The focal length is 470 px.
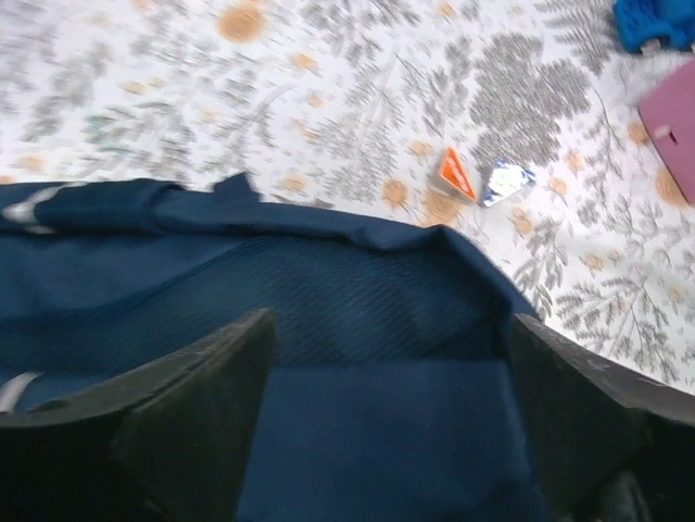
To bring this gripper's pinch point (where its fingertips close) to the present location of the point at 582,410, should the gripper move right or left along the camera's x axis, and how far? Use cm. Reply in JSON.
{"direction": "right", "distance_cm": 3.3}

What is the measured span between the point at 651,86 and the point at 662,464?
0.448 m

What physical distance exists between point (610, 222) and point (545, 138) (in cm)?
8.9

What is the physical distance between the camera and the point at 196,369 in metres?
0.100

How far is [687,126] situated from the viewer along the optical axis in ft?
1.134

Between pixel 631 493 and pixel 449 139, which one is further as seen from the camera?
pixel 449 139

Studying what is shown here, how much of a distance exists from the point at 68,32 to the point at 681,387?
1.906 ft

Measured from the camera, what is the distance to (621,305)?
13.50 inches

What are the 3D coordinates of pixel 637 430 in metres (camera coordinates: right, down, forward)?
(0.044, 0.026, 0.066)

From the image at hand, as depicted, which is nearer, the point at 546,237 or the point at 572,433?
the point at 572,433

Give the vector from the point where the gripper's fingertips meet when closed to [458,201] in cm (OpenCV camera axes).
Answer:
(7.8, -6.8, 22.3)

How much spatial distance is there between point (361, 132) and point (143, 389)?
333 millimetres

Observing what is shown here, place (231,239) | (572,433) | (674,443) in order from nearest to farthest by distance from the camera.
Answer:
1. (674,443)
2. (572,433)
3. (231,239)

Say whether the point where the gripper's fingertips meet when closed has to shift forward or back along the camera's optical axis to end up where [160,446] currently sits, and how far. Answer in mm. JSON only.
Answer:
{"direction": "back", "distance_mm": 64}

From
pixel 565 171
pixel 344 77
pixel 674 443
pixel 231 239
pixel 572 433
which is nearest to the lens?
pixel 674 443

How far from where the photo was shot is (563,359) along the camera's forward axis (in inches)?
3.81

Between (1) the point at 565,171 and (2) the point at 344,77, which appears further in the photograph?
(2) the point at 344,77

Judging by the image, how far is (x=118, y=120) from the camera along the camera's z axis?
403mm

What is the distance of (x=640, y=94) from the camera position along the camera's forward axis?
393 mm

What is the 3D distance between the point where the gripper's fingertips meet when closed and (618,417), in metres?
0.083

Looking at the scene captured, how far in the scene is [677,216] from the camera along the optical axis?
0.361 meters

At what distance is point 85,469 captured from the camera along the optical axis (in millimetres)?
66

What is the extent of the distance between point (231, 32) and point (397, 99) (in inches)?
6.31

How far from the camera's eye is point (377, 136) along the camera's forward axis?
39.0 centimetres

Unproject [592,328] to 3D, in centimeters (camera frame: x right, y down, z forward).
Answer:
(18.7, 5.2, 33.9)

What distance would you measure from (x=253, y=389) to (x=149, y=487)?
54mm

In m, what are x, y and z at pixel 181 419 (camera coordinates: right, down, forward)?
(-0.032, 0.030, 0.092)
